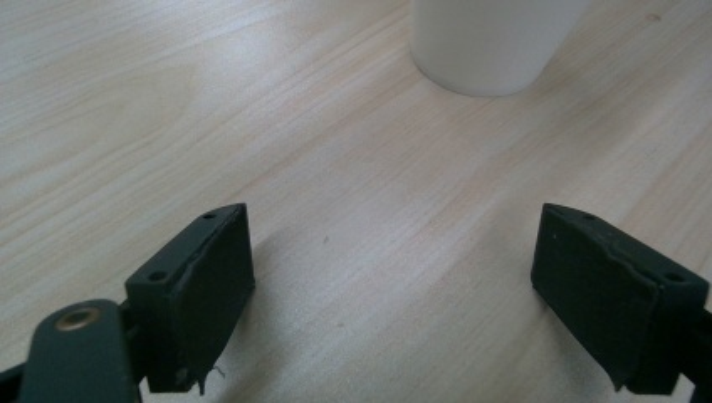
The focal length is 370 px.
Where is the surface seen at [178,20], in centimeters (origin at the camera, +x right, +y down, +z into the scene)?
(-7.8, -7.9, 15.8)

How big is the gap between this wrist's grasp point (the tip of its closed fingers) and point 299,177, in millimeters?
33

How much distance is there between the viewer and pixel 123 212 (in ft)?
0.378

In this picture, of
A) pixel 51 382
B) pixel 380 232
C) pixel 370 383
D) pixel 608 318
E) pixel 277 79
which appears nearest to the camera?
pixel 51 382

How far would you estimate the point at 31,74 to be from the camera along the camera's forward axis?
0.144 meters

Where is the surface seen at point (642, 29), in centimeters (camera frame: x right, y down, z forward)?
(12.4, -7.5, 15.7)

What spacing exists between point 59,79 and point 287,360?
0.142 meters

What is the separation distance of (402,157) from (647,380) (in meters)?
0.085

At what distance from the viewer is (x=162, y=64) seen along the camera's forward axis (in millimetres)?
146

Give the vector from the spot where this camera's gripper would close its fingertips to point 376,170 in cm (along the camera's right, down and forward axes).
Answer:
(-0.3, -1.8, 0.9)

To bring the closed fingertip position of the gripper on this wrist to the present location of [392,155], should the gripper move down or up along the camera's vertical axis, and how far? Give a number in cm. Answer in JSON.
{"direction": "up", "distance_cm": 2.3}

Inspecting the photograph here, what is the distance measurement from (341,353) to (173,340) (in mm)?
46

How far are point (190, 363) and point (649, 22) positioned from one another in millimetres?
213

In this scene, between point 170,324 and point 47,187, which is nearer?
point 170,324

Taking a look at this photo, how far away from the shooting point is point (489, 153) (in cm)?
12.5

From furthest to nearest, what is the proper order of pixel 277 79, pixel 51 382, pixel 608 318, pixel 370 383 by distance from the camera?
pixel 277 79
pixel 370 383
pixel 608 318
pixel 51 382

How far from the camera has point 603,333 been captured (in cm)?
6.9

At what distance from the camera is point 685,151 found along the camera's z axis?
125 millimetres

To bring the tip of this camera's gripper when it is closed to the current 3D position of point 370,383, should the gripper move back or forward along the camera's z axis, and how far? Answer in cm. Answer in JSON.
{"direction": "back", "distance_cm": 2.3}

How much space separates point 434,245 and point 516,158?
0.146 feet

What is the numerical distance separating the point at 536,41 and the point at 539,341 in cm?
9.0

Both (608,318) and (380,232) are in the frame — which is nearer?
(608,318)

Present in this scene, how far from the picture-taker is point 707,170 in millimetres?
121

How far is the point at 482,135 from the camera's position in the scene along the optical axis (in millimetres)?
129

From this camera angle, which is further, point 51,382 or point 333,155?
point 333,155

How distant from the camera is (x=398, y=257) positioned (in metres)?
0.107

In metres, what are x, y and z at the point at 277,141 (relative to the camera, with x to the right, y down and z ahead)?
(-0.027, -0.021, 0.128)
